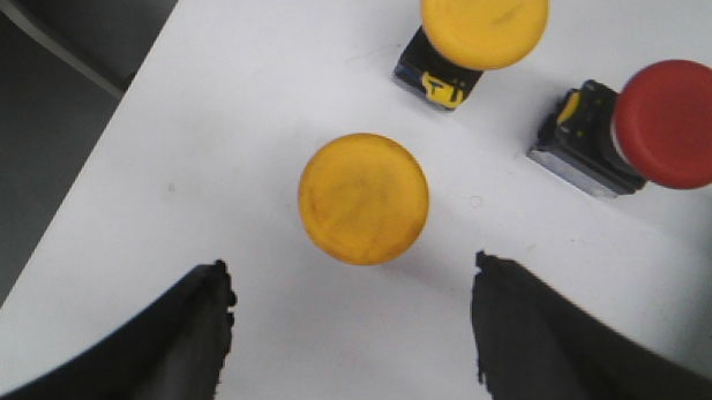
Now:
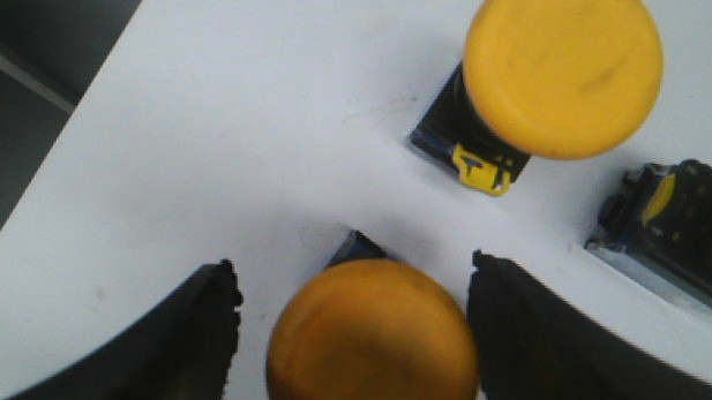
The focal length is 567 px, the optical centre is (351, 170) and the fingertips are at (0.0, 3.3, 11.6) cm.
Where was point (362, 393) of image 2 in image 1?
[357, 209]
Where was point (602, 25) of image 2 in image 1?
out of view
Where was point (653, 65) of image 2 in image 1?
[541, 6]
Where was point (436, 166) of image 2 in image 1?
[414, 94]
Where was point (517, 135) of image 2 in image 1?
[455, 54]
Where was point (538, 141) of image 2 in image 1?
[468, 57]
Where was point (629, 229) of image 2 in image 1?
[551, 134]
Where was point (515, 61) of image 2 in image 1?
[450, 6]
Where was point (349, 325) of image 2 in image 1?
[348, 169]
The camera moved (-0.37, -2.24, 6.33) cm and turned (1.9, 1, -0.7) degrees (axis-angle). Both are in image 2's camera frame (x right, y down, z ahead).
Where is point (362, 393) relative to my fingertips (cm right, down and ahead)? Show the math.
Match in image 1: (357, 209)
Lens distortion: small
Without the rotation = (357, 209) rotated by (-1.9, -1, 0.7) degrees = (347, 228)
Shift in y = 228 - 393 = -165 px
Pixels from centre = 228 - 170 = 58 px
Depth = (focal length × move down - pixels from centre × move ahead) / shift = (567 × (-2.24) - 58 × 6.33) / (-165) = (-1270.08 - 367.14) / (-165) = -1637.22 / (-165) = 9.9 cm
Right of the camera = (x - centre x) × depth / focal length = (362 - 351) × 9.9 / 567 = 0.2 cm
Down from the camera = (y - centre y) × depth / focal length = (393 - 170) × 9.9 / 567 = 3.9 cm
Offset = (right, down, depth) - fingertips = (0.2, 3.9, 9.9) - (0.0, 3.3, 11.6) = (0.2, 0.6, -1.7) cm
Is that point where the fingertips would close? yes
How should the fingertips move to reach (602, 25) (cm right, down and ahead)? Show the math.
Match in image 1: out of view, so can't triangulate
Depth by eye ≈ 11.1 cm
Right of the camera = (x - centre x) × depth / focal length = (602 - 351) × 11.1 / 567 = 4.9 cm
Down from the camera = (y - centre y) × depth / focal length = (25 - 170) × 11.1 / 567 = -2.8 cm
Offset = (right, down, depth) - fingertips = (4.9, -2.8, 11.1) - (0.0, 3.3, 11.6) = (4.9, -6.1, -0.5) cm
Is that point where the fingertips would close? no
